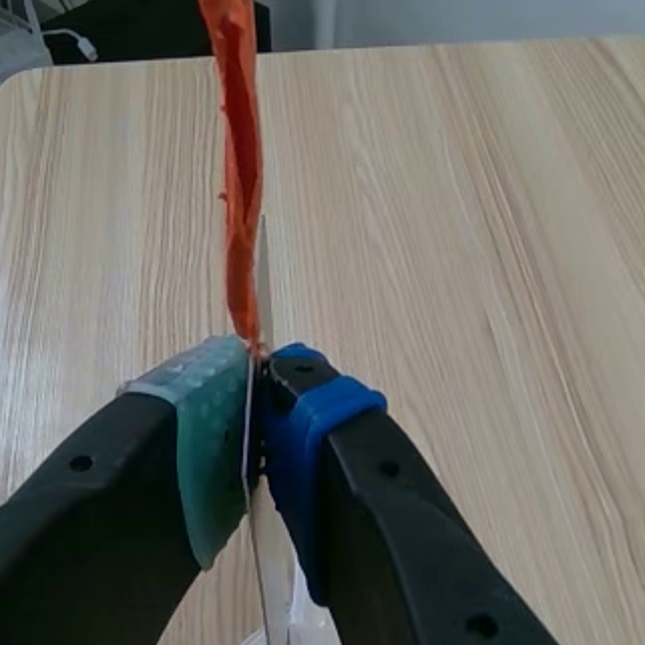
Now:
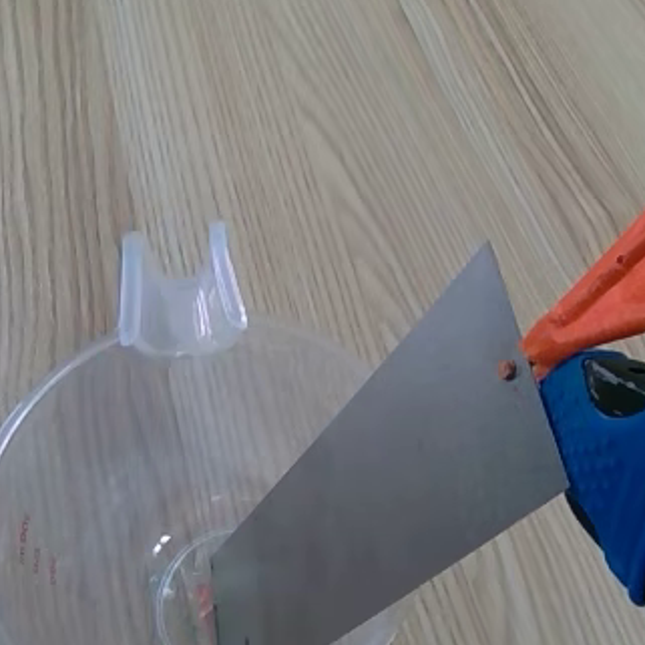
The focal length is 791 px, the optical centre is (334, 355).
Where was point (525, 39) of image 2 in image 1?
[578, 359]
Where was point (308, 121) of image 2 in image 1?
[410, 412]
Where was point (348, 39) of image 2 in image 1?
[446, 345]
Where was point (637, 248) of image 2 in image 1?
moved
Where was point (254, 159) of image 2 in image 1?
hidden
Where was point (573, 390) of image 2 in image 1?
on the gripper
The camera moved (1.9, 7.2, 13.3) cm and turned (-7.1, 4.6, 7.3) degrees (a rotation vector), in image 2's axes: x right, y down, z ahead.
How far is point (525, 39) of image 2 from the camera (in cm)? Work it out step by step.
Match in image 1: (578, 359)
Lens distortion: small
With the camera's turn undone = (578, 359) rotated by (7.1, -4.6, -7.3) degrees = (504, 235)
Shift in y = 235 - 39 = 196 px
Pixels from centre = 235 - 355 = -120 px
Depth = (focal length * move down - pixels from centre * move ahead) / shift = (791 * 7.2 - (-120) * 13.3) / 196 = (5695.2 - (-1596)) / 196 = 7291.2 / 196 = 37.2 cm
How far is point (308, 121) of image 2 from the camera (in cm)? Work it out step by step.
Match in image 1: (410, 412)
Lens distortion: small
With the camera's turn undone = (410, 412) rotated by (7.1, -4.6, -7.3) degrees = (347, 308)
Shift in y = 308 - 121 = 187 px
Pixels from centre = 308 - 355 = -47 px
Depth = (focal length * move down - pixels from centre * move ahead) / shift = (791 * 7.2 - (-47) * 13.3) / 187 = (5695.2 - (-625.1)) / 187 = 6320.3 / 187 = 33.8 cm
